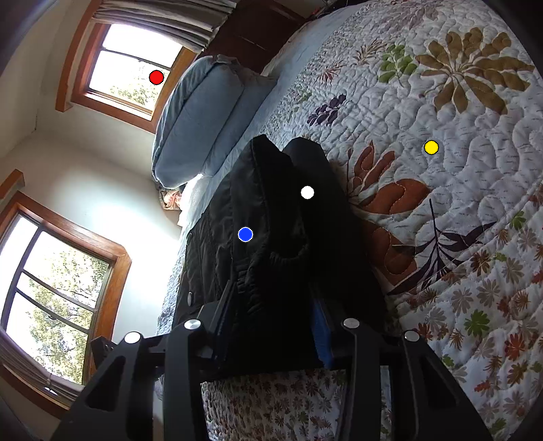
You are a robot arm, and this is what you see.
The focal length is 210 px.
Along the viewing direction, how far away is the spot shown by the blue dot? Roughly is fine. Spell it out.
one hundred thirty-six millimetres
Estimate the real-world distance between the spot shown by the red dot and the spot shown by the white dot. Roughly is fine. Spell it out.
two thousand three hundred seven millimetres
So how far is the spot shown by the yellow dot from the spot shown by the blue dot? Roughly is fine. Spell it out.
one hundred forty-eight millimetres
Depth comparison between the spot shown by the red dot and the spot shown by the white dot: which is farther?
the spot shown by the red dot
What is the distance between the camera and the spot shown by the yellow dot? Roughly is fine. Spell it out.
one hundred eight millimetres
